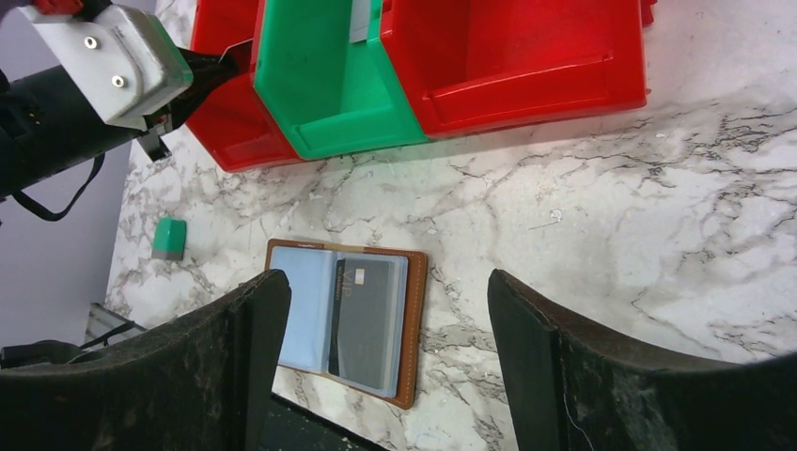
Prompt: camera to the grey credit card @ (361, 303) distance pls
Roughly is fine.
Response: 29 centimeters.

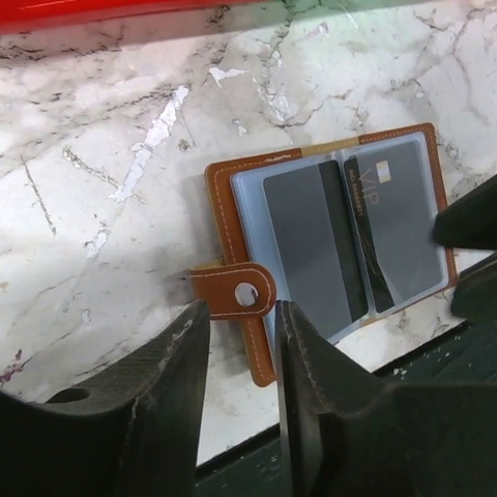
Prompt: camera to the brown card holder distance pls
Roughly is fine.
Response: 18 centimeters.

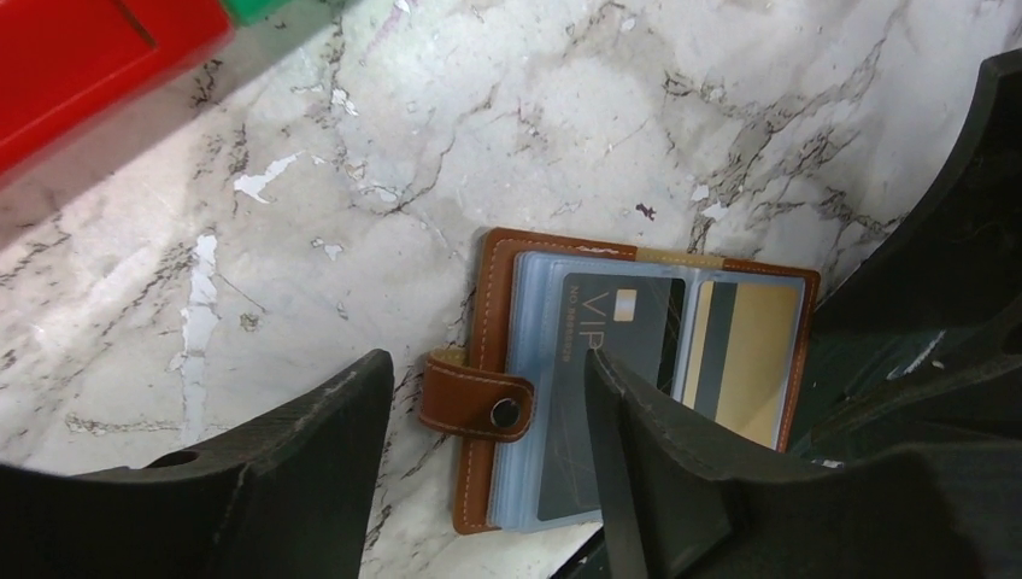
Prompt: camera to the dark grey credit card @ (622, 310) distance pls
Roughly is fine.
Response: 18 centimeters.

